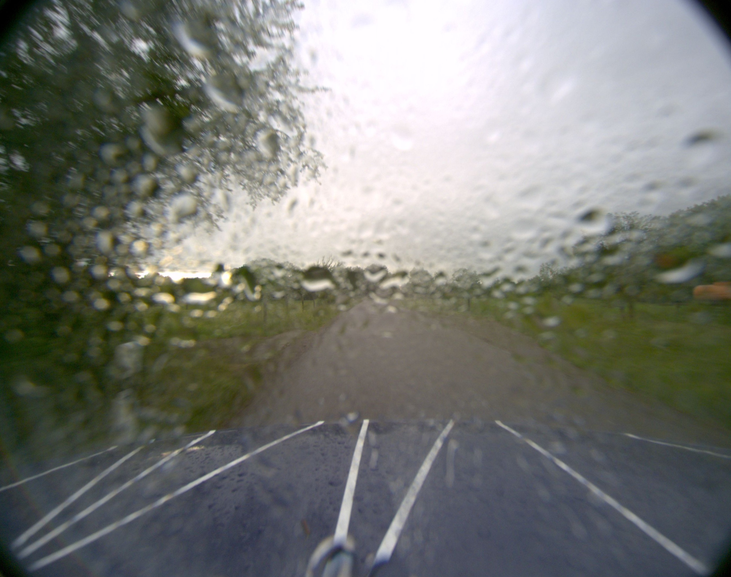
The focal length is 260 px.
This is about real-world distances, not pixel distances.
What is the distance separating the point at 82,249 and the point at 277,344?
4.99 meters

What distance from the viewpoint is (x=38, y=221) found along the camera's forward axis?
230 centimetres

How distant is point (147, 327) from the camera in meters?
4.09

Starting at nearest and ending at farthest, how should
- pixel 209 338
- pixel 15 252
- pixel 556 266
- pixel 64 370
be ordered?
pixel 64 370 → pixel 15 252 → pixel 209 338 → pixel 556 266

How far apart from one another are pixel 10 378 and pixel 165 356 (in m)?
1.81

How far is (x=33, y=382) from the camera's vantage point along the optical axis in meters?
2.36

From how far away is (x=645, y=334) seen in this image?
214 inches

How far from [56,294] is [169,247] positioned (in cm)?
297

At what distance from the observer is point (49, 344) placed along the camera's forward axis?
9.88ft

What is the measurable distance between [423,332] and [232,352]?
20.6 ft

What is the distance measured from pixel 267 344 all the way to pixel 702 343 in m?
9.72

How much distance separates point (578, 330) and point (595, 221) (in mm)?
68651

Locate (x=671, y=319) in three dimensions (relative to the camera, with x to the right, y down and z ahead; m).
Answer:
(12.77, 1.18, 10.77)

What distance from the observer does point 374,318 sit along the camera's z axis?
13.8 meters

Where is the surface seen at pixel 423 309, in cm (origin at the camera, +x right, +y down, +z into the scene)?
(401, 130, 1830)

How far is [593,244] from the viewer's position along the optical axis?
56008 millimetres

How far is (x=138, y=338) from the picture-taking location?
4.18 meters

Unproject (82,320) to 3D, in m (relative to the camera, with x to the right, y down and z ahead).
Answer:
(-3.51, 0.36, 3.17)

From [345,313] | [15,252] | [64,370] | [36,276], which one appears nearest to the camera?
[64,370]

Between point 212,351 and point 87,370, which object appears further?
point 212,351

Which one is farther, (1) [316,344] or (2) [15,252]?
(1) [316,344]

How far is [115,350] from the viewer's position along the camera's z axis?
3531mm

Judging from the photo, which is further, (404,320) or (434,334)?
(404,320)
